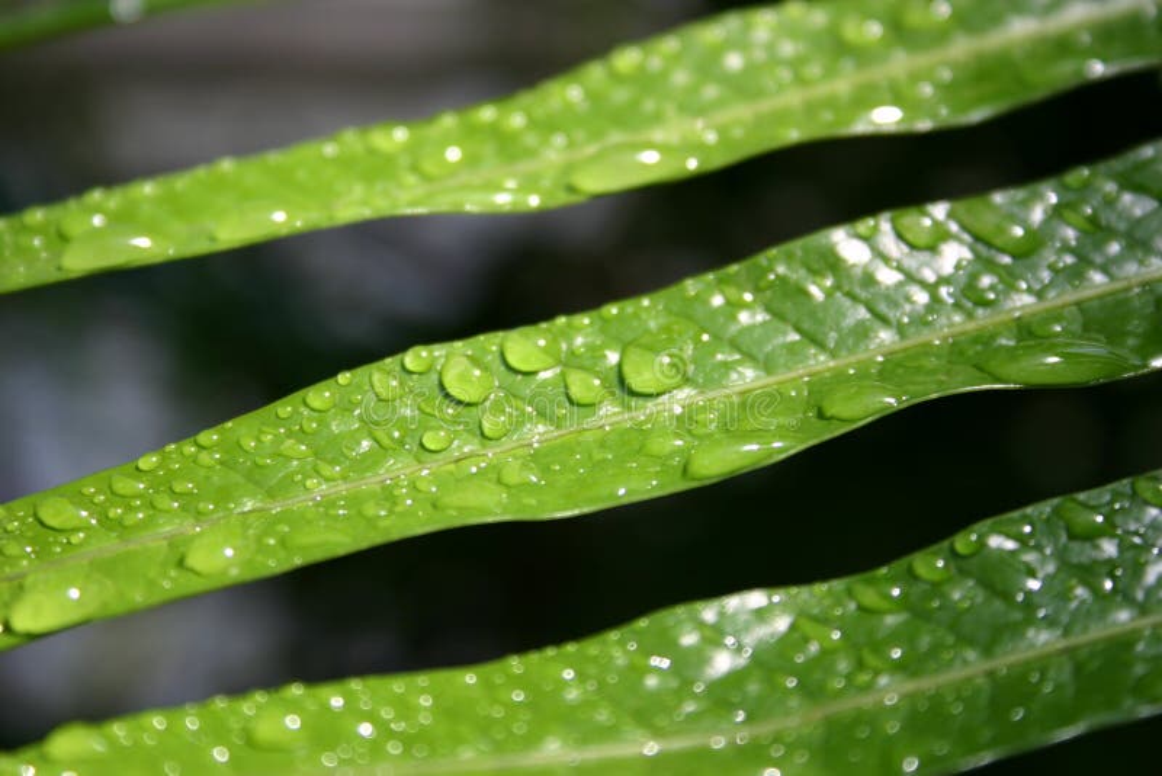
the tiny water bead @ (1055, 362) depth value = 12 cm.
depth to the spot at (690, 135) = 13 cm.
depth to the spot at (559, 364) = 12 cm.
camera range to the spot at (994, 589) = 11 cm.
spatial distance the tiny water bead @ (1055, 362) to the spot at (994, 589) = 2 cm.
the spot at (135, 240) distance from the spot at (690, 135) = 5 cm.
